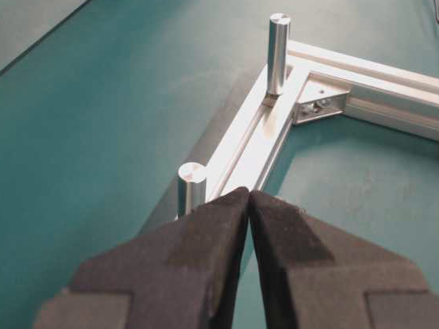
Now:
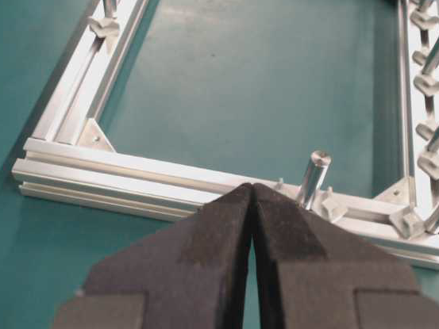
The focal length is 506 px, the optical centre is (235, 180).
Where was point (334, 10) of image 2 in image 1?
out of view
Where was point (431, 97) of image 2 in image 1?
out of view
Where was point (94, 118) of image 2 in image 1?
out of view
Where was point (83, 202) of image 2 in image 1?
out of view
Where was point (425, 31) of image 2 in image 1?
out of view
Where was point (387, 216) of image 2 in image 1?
out of view
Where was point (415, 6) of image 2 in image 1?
out of view
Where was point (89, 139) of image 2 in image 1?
out of view
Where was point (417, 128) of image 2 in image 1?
out of view
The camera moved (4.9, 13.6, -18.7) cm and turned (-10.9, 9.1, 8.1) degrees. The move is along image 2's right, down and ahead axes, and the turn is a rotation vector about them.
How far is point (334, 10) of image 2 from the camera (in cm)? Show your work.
Match in image 1: out of view, so can't triangulate
Depth ≈ 50.1 cm
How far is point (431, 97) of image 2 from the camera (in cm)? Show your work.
Match in image 1: out of view, so can't triangulate
Depth ≈ 41.0 cm
